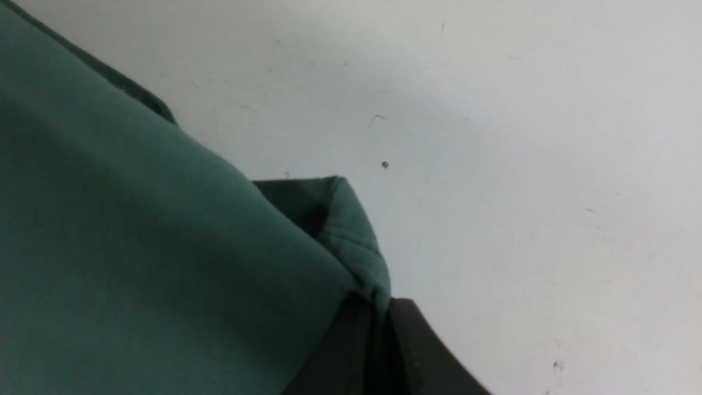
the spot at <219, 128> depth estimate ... 0.25 m
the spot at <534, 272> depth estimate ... 0.21 m
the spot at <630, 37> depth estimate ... 0.25 m
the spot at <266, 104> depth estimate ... 0.25 m
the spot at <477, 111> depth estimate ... 0.24 m
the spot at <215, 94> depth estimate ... 0.26 m
